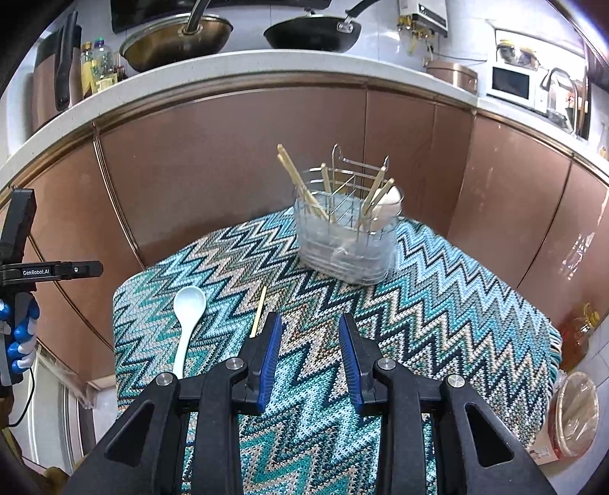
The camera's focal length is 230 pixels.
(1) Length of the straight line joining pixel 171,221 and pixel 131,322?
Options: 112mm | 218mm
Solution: 218mm
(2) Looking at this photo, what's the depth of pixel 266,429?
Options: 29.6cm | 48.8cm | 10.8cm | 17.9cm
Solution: 17.9cm
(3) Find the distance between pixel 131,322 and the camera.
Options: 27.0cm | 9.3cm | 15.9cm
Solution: 27.0cm
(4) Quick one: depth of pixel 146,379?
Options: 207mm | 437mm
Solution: 207mm
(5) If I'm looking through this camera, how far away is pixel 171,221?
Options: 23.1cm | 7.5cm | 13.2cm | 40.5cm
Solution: 40.5cm
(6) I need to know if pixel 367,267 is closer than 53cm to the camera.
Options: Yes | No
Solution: Yes
